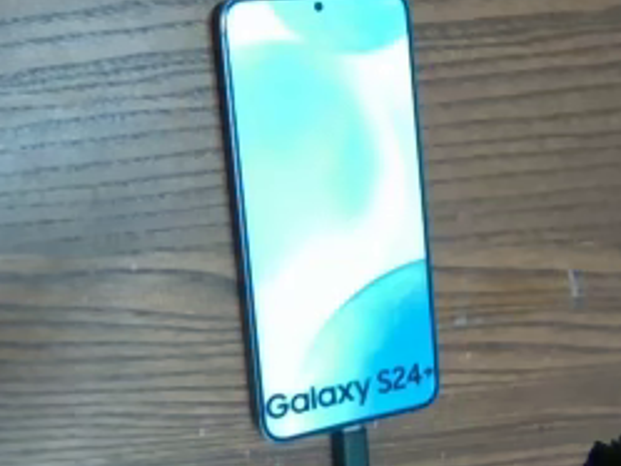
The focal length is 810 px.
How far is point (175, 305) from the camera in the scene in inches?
10.98

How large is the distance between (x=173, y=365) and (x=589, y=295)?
187 mm

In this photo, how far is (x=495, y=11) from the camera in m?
0.334

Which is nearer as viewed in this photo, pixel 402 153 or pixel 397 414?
pixel 402 153

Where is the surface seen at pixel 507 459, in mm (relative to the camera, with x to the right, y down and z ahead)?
(78, 93, 356)

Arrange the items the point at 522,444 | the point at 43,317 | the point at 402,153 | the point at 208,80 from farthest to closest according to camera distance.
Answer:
the point at 522,444 > the point at 402,153 > the point at 208,80 > the point at 43,317

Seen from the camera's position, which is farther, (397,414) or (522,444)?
(522,444)

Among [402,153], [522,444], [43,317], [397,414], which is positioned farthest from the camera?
[522,444]

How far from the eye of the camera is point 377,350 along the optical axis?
30.9cm

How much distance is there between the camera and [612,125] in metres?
0.368

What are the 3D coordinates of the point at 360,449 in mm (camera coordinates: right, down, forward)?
(17, 80, 311)

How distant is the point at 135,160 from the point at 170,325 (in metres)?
0.058

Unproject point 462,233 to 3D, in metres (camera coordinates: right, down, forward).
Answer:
(0.058, 0.000, 0.335)

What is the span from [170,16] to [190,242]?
7.8 cm

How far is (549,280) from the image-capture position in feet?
1.176

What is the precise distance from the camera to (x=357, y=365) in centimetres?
30.5

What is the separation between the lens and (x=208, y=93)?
0.911 feet

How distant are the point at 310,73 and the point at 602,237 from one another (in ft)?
0.521

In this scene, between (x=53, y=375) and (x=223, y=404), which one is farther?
(x=223, y=404)

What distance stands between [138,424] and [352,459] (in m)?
0.083

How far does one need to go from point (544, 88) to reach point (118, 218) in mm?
185

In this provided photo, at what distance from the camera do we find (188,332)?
0.282 metres

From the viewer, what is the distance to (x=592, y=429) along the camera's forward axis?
14.85 inches
